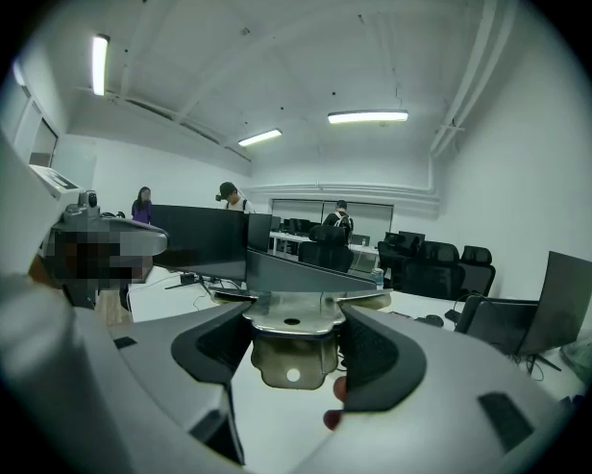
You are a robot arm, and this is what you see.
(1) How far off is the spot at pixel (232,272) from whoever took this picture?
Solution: 0.72m
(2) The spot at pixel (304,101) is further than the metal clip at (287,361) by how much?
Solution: 2.05m
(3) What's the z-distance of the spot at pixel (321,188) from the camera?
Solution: 3.42m
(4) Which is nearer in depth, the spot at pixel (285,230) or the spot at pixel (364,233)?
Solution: the spot at pixel (364,233)
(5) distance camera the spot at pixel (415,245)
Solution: 1.92m
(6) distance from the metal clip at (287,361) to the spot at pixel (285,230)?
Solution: 4.19m
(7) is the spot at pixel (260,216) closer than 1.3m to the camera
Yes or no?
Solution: yes
